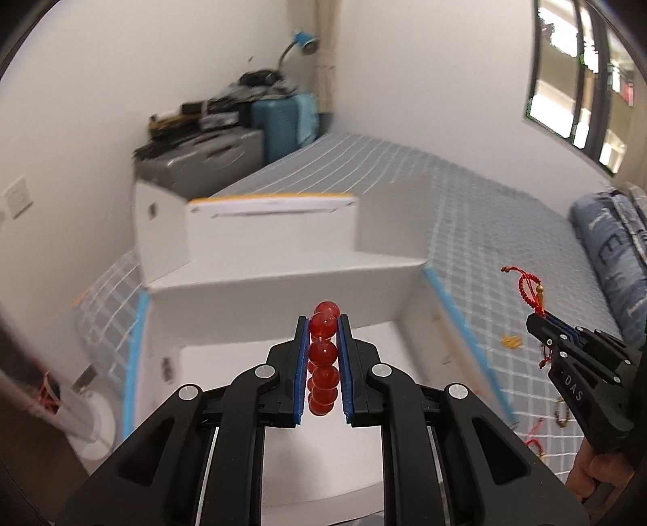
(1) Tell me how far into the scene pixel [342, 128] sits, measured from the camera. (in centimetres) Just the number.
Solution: 118.9
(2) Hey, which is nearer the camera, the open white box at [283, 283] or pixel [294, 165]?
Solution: open white box at [283, 283]
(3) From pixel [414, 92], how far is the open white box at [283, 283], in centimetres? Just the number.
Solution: 117.5
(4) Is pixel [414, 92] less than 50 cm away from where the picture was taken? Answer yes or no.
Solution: no
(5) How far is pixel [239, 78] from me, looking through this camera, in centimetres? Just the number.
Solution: 83.1
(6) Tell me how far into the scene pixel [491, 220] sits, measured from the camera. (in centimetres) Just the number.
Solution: 75.7
